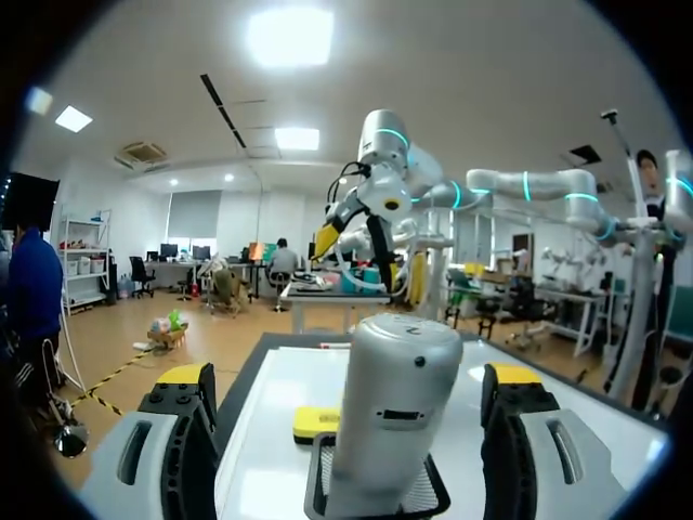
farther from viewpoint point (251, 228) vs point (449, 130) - point (251, 228)
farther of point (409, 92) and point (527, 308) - point (527, 308)
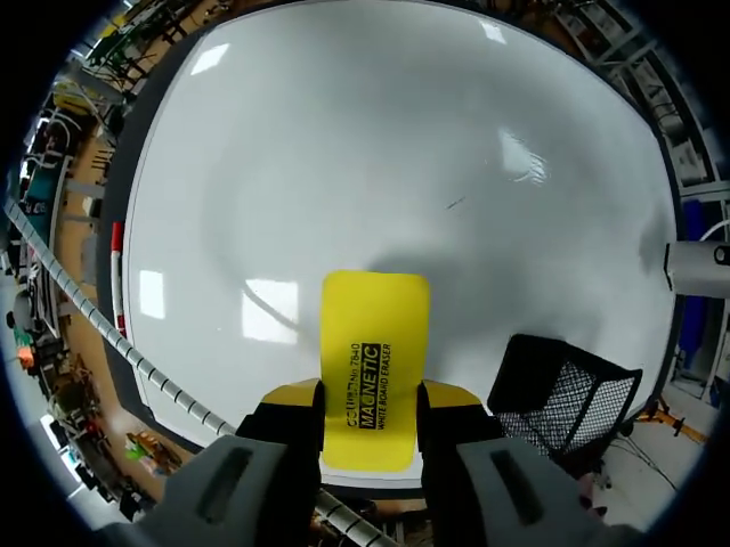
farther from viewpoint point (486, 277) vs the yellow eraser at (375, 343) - point (486, 277)
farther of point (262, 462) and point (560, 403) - point (560, 403)
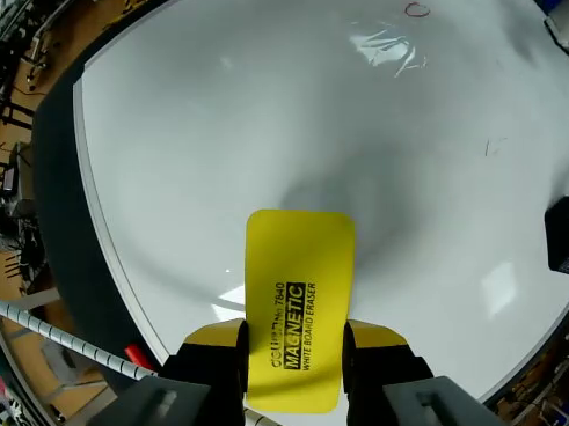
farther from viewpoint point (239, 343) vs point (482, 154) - point (482, 154)
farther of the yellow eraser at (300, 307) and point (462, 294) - point (462, 294)
